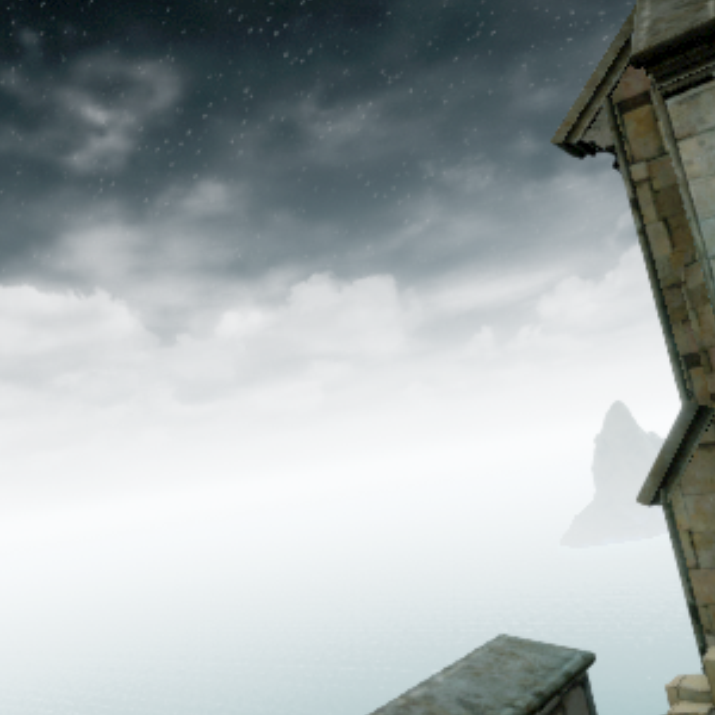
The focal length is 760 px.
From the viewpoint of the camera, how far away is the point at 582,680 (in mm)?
5455

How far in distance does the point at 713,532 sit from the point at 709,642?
1.30 meters

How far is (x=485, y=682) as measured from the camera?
16.2 ft

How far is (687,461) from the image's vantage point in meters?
9.94

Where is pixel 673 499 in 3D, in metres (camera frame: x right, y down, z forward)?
(3.71, 1.74, 10.04)

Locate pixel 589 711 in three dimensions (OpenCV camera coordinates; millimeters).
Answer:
(1473, 2363, 5388)

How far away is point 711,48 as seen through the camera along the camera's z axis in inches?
344

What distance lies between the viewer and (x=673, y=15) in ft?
29.7

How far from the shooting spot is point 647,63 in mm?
8834

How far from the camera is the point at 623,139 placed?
10.4m

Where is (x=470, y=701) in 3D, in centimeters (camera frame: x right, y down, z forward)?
(61, 202, 462)

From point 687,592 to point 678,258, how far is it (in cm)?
404

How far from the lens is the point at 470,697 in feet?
15.4

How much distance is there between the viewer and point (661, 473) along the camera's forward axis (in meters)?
10.0
